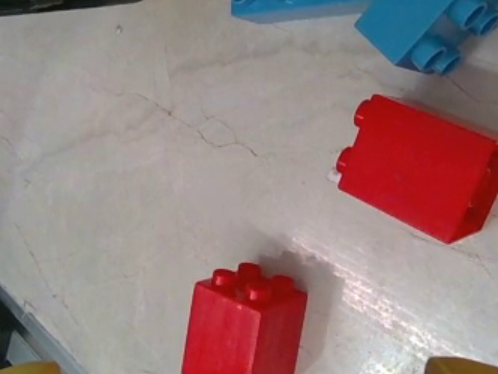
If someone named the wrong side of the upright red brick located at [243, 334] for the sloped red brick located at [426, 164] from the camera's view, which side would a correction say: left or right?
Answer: Right
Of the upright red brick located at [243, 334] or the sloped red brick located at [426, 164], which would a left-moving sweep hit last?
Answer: The upright red brick
